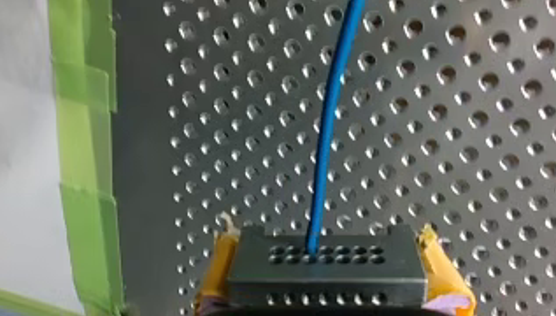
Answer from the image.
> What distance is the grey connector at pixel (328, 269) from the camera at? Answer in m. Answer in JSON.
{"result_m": 0.111}
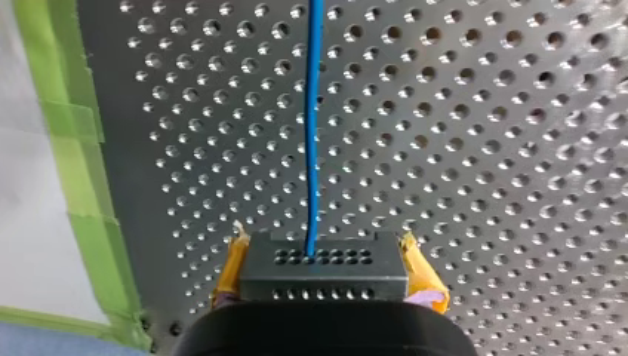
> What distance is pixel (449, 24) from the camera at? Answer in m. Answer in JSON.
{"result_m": 0.229}
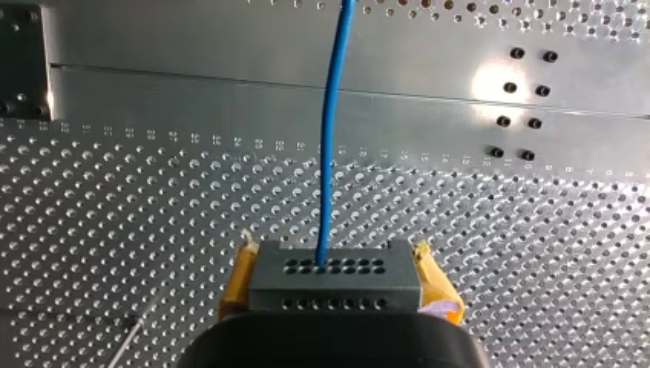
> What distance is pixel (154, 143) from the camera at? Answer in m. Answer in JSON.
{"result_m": 0.436}
